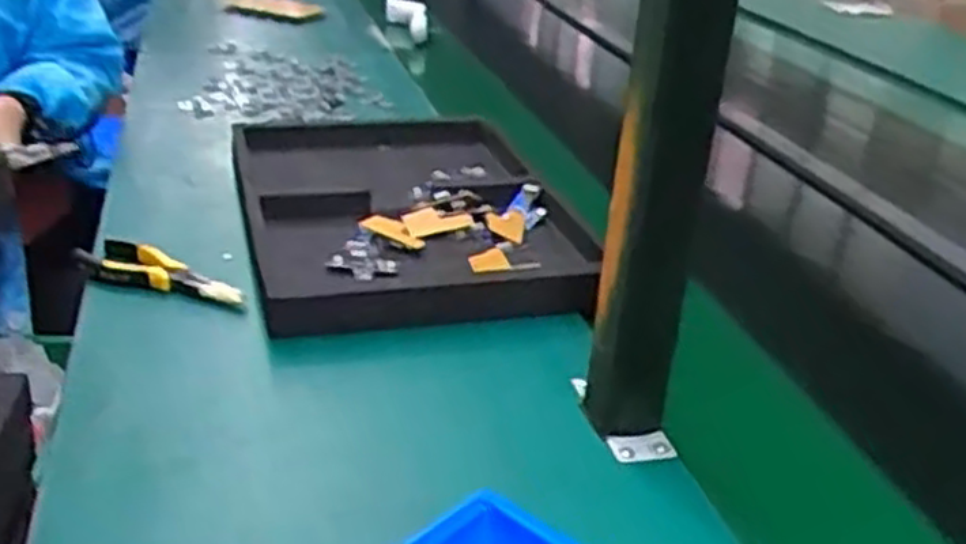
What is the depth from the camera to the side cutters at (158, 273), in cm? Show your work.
Opposite edges: (75, 257), (240, 290)
Real size across the view: about 13.5 cm
Size in pixels = sqrt((240 - 75)^2 + (290 - 257)^2) = 168 px
Focal length: about 990 px
Depth = focal length * real size / size in pixels = 990 * 13.5 / 168 = 79.6 cm
